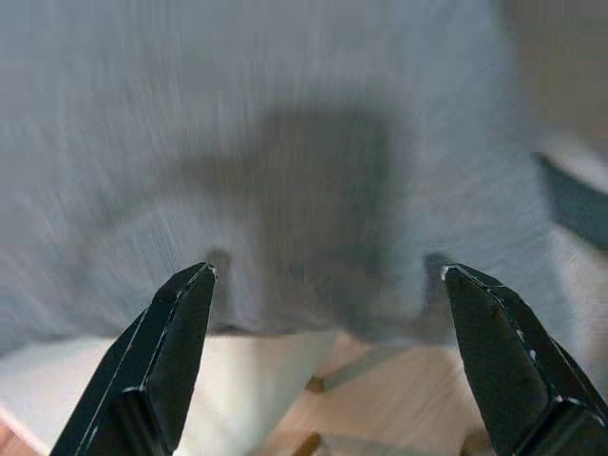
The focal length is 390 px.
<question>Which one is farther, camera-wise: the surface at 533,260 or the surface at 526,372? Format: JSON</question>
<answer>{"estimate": "surface at 533,260"}</answer>
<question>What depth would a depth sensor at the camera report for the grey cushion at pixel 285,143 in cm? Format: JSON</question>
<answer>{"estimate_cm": 12.7}</answer>
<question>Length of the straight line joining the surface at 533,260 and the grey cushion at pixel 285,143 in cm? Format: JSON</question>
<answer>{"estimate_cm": 8.9}</answer>
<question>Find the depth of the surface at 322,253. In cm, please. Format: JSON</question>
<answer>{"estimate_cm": 13.0}</answer>
